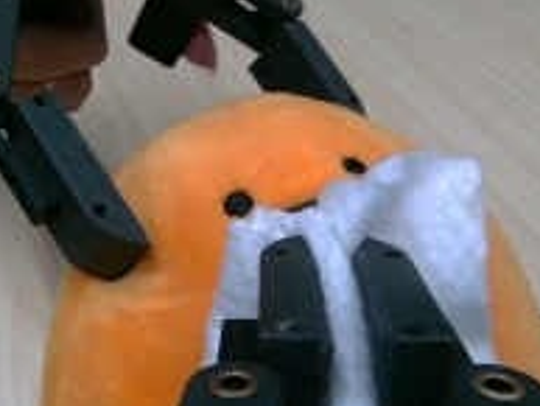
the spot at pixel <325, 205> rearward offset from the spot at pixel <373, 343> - 30mm
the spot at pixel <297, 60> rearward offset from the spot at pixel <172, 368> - 83mm
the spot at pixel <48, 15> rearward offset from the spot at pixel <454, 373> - 116mm
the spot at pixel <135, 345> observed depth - 104mm
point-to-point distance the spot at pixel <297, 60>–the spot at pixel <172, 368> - 112mm
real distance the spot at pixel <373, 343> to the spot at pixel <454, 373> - 14mm
